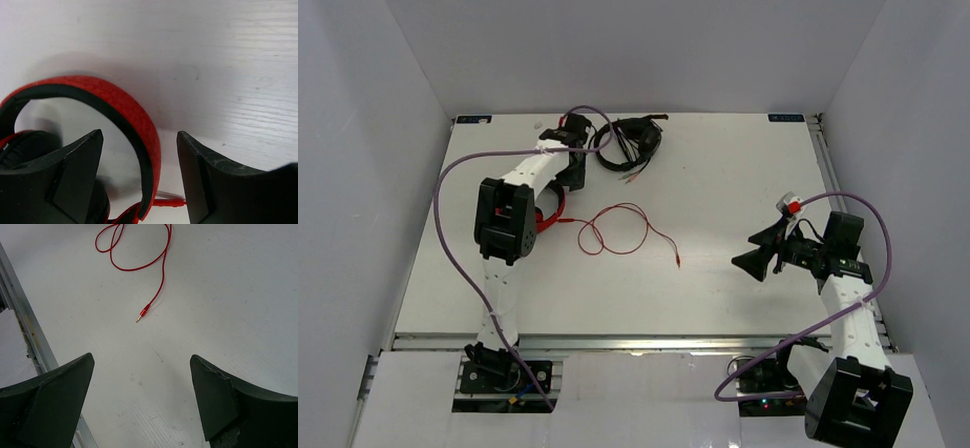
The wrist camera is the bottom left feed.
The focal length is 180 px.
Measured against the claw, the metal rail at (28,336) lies left.
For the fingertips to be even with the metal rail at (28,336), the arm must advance 17 centimetres.
